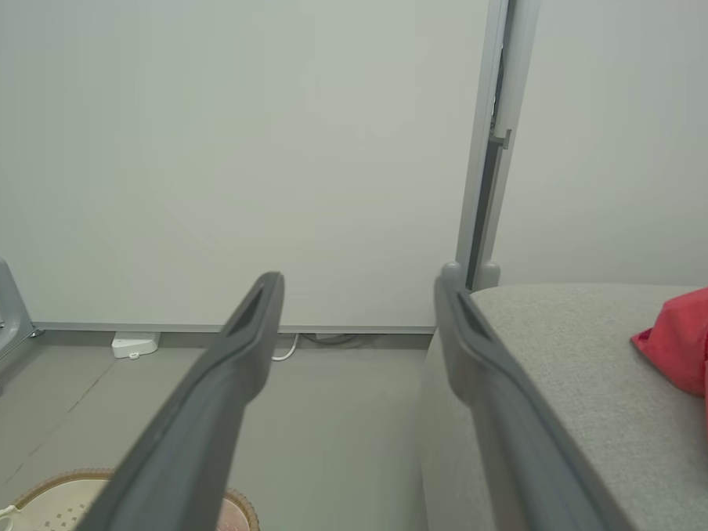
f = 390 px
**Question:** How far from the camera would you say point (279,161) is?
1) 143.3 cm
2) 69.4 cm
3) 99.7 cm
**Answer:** 2

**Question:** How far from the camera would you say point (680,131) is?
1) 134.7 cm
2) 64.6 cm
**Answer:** 2

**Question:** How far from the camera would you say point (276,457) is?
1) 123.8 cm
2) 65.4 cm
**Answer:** 2

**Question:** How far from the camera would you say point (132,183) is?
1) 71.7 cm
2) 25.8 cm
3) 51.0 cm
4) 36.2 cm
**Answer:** 1

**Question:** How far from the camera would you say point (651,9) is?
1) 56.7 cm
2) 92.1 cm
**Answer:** 1

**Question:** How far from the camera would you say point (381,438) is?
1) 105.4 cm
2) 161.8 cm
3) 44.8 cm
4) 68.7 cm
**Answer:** 4

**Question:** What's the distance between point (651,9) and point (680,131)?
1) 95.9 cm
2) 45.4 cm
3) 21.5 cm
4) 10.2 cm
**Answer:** 3

